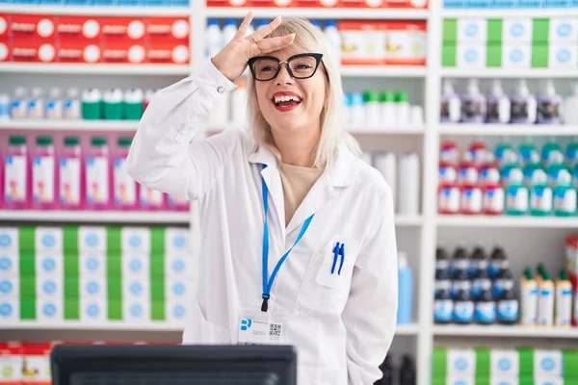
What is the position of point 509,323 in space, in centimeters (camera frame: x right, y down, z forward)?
(115, 69, 356)

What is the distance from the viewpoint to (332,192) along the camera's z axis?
173 cm

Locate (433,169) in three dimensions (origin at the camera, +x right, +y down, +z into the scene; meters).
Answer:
(0.73, -0.12, 3.47)

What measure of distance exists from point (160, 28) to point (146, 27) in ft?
0.24

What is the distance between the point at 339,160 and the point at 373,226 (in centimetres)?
20

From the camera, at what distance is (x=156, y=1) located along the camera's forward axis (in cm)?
343

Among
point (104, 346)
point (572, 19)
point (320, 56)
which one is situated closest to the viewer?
point (104, 346)

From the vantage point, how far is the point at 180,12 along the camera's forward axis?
3416 millimetres

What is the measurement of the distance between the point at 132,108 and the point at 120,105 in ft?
0.23

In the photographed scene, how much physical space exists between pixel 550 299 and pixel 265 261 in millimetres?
2336

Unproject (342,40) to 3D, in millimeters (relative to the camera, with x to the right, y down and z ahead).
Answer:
(271, -769, 3451)

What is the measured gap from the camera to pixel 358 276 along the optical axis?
1.78 meters

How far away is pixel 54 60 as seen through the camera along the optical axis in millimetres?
3459

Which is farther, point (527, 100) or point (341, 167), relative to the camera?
point (527, 100)

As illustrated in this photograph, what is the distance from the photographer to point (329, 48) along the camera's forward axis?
1.72 metres

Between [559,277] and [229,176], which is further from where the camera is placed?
[559,277]

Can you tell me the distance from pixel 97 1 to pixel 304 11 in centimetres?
105

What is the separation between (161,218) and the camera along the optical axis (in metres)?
3.51

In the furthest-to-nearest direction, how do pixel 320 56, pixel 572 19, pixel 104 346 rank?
pixel 572 19
pixel 320 56
pixel 104 346

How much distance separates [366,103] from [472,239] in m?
1.07

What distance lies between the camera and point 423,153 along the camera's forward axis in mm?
3516

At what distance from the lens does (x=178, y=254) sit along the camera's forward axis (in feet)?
11.3

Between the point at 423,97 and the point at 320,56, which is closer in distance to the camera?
the point at 320,56
